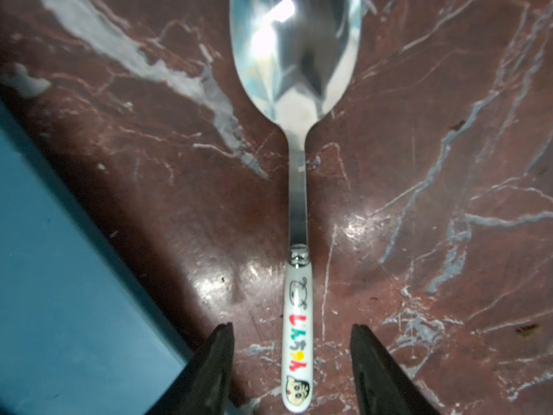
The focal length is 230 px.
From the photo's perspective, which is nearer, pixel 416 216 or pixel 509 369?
pixel 416 216

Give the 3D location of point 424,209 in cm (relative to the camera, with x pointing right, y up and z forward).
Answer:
(6.2, -0.1, 9.3)

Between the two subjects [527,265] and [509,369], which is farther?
[509,369]

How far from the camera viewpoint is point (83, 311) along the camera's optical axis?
10.4 centimetres

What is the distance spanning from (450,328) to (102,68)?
0.18 meters

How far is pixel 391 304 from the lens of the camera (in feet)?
0.36

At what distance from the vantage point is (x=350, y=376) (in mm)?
127

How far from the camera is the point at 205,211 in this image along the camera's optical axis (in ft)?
0.31

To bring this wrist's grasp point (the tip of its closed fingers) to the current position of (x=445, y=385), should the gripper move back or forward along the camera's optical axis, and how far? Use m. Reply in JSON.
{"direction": "forward", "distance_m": 0.035}

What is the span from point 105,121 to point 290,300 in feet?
0.30

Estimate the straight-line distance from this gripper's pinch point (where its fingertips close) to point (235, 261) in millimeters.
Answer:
37

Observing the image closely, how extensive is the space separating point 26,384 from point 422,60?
0.21 meters

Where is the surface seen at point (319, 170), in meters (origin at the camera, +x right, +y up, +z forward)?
(0.017, 0.013, 0.088)

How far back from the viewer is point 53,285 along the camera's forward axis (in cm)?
9.9

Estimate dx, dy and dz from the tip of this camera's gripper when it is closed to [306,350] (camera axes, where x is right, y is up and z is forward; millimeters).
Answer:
(7, -11, 9)

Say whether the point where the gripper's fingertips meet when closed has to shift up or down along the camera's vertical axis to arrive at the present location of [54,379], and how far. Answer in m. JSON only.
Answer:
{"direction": "down", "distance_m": 0.025}

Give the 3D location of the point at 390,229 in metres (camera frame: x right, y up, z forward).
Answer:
(0.049, -0.009, 0.097)

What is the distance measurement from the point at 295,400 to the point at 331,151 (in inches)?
4.39

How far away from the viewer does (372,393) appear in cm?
7.5

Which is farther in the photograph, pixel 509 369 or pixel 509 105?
pixel 509 369

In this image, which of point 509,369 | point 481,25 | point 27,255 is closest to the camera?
point 481,25

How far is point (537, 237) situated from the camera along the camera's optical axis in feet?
0.32

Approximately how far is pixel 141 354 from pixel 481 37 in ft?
0.59

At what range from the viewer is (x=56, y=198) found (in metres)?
0.08

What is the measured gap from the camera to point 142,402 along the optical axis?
123mm

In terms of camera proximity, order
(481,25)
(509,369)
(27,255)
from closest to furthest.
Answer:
(481,25) → (27,255) → (509,369)

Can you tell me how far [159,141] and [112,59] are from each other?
1.02 inches
